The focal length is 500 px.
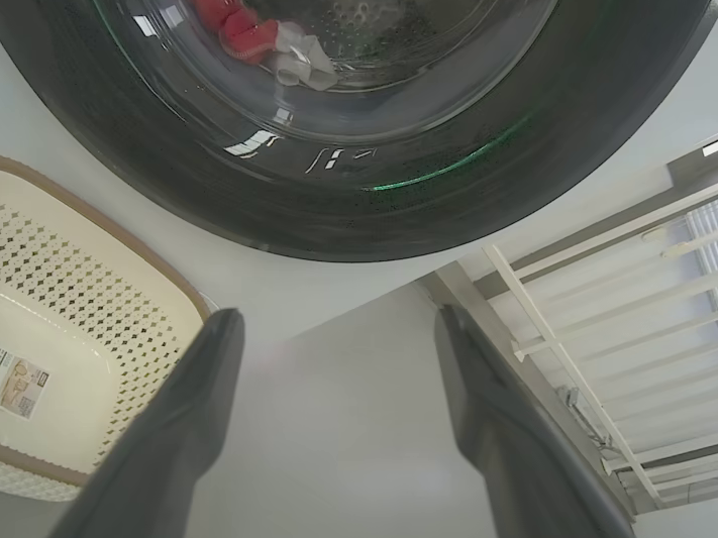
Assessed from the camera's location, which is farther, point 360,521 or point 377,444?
point 377,444

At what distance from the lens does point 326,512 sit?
2.562 feet

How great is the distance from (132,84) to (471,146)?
0.266m

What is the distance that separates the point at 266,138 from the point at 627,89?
0.898 ft

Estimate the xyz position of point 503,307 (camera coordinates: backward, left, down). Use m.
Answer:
(-1.873, -0.545, 0.147)

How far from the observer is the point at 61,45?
34.1 centimetres

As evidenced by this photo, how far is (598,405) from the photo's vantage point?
6.953ft

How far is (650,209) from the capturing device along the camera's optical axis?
5.235ft

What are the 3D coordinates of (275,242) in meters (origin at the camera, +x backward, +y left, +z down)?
(-0.436, 0.074, -0.023)

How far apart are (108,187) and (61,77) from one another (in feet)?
0.421

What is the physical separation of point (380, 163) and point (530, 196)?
4.84 inches

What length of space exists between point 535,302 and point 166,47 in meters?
1.680

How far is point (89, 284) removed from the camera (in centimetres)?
51.3

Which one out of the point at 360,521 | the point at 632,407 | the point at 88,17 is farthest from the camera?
the point at 632,407

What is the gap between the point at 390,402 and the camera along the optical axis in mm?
1154

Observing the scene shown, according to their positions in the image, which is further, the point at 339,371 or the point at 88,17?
the point at 339,371

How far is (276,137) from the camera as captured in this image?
417 millimetres

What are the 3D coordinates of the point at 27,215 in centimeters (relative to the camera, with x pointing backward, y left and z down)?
(-44.9, 31.4, -5.1)

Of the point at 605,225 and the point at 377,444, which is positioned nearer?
the point at 377,444

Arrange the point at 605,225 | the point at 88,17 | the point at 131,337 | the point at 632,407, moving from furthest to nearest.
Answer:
the point at 632,407 > the point at 605,225 > the point at 131,337 > the point at 88,17

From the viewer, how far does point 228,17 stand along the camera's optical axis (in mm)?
422

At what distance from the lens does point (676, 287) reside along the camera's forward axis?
1721 millimetres

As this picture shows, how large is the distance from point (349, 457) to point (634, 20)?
800 millimetres
